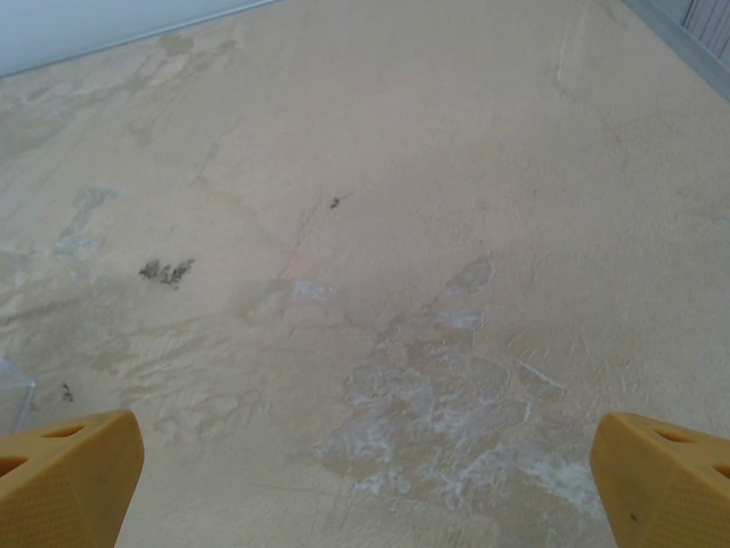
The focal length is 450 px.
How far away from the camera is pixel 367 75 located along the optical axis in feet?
1.010

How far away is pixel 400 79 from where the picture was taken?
0.984 ft

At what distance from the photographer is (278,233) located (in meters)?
0.245

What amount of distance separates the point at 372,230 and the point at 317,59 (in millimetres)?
169

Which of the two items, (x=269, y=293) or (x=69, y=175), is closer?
(x=269, y=293)

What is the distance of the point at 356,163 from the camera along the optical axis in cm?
26.4

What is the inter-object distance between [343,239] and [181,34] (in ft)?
0.937

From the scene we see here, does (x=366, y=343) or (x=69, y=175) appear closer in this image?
(x=366, y=343)

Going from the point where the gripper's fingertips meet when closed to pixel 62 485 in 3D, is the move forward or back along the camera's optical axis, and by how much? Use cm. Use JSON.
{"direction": "back", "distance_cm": 2.1}

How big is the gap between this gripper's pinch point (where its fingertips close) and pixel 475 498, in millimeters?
91

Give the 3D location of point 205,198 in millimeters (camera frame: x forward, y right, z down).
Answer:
(271, -94, -44)

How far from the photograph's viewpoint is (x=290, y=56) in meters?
0.338

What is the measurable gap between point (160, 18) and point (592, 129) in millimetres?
381

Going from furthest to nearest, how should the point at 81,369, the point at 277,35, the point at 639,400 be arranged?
the point at 277,35 → the point at 81,369 → the point at 639,400

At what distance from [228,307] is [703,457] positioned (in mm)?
196

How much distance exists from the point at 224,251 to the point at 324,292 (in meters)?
0.066

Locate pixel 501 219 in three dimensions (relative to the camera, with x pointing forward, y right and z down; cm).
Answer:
(22.4, 6.9, -2.6)

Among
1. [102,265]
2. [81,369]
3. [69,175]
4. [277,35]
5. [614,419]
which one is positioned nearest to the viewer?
[614,419]

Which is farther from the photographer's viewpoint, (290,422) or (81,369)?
(81,369)

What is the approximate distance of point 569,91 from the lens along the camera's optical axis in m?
0.266

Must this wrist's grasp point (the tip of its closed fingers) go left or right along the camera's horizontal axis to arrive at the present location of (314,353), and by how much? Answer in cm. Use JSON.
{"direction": "left", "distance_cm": 2.2}

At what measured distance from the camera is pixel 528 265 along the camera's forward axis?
0.208 m

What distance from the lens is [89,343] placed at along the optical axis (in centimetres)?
22.8

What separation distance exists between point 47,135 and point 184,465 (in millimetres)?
293

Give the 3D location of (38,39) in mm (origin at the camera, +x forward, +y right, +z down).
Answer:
(428, -311, -222)

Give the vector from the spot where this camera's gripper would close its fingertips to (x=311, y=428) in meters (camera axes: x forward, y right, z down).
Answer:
(0.091, -0.021, 0.031)

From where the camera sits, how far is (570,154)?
23.9 centimetres
